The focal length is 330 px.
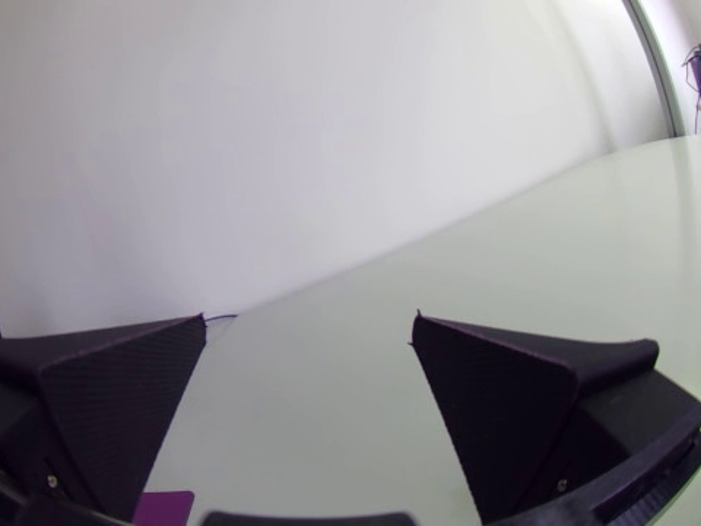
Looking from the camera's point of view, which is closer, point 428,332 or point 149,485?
point 428,332

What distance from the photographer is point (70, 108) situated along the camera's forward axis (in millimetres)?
591

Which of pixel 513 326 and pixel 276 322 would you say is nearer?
pixel 513 326

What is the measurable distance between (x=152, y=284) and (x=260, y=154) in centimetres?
44.8

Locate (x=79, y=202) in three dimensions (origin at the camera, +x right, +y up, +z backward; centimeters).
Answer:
(-73.3, 15.4, -67.2)

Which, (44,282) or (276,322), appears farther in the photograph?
(44,282)

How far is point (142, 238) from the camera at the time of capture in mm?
727

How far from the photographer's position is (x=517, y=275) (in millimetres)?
461

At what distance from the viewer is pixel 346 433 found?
1.031 ft

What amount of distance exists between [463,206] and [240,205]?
0.548 m

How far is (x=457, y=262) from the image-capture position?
1.968 feet

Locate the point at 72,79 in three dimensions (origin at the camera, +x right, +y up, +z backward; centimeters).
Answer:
(-75.4, 50.1, -56.5)

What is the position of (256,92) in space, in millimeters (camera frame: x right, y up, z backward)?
(-208, 389, -667)

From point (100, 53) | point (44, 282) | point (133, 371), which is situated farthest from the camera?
point (44, 282)

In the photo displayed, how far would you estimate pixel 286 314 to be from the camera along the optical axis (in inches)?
27.29

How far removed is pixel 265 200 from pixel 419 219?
0.373 meters

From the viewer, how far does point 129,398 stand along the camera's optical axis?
0.206 feet

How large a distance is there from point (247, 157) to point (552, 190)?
29.61 inches

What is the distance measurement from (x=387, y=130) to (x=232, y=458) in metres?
0.706

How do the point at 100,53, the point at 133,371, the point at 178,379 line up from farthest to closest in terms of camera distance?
1. the point at 100,53
2. the point at 178,379
3. the point at 133,371

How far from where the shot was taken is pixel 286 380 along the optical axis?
0.453m

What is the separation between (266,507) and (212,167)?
2.277ft

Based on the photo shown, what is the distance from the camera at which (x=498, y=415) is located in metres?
0.070
